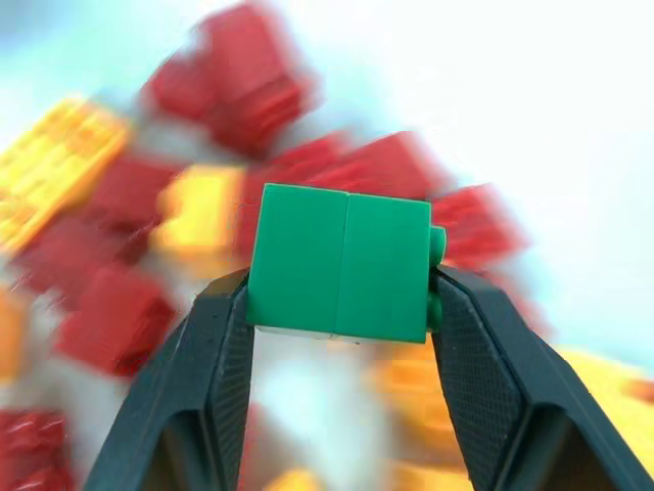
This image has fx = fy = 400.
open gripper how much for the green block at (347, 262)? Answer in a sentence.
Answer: The real-world width of the green block at (347, 262) is close to 0.038 m.
